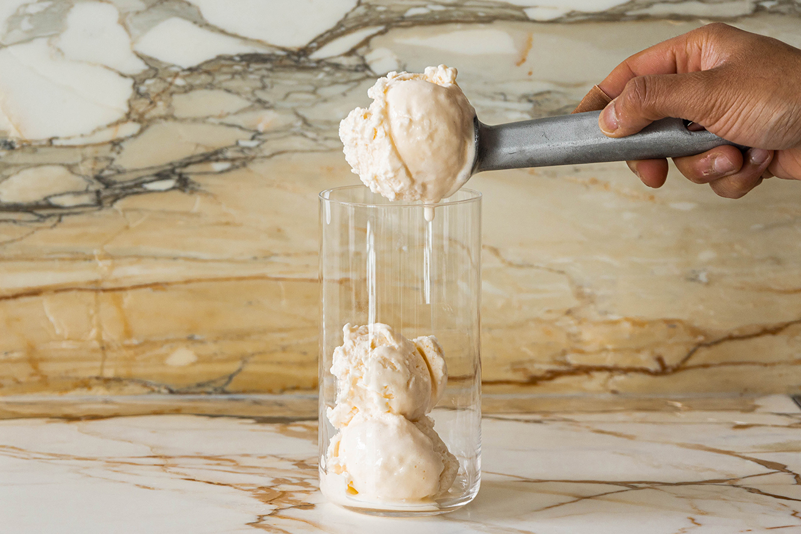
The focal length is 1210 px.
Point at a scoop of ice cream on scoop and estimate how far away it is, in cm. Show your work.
Pixel: (412, 136)
Endpoints: (370, 188), (455, 70)
Apparent size = √((455 − 370)² + (188 − 70)²) = 145 px
True size ≈ 6.9 cm
Depth = focal length × true size ÷ apparent size = 1210 × 6.9 ÷ 145 = 57.6 cm
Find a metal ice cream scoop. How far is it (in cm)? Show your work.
Pixel: (583, 142)
Endpoints: (477, 144), (744, 147)
Apparent size = √((744 − 477)² + (147 − 144)²) = 267 px
True size ≈ 12.9 cm
Depth = focal length × true size ÷ apparent size = 1210 × 12.9 ÷ 267 = 58.5 cm
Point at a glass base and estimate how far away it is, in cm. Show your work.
Pixel: (402, 508)
Endpoints: (330, 501), (474, 498)
Apparent size = √((474 − 330)² + (501 − 498)²) = 144 px
True size ≈ 7.1 cm
Depth = focal length × true size ÷ apparent size = 1210 × 7.1 ÷ 144 = 59.7 cm
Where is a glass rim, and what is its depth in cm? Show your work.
Pixel: (397, 203)
Endpoints: (317, 196), (477, 200)
Apparent size = √((477 − 317)² + (200 − 196)²) = 160 px
True size ≈ 8.1 cm
Depth = focal length × true size ÷ apparent size = 1210 × 8.1 ÷ 160 = 61.3 cm
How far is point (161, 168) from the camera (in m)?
0.791
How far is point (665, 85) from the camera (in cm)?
56.5
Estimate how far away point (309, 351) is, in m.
0.809
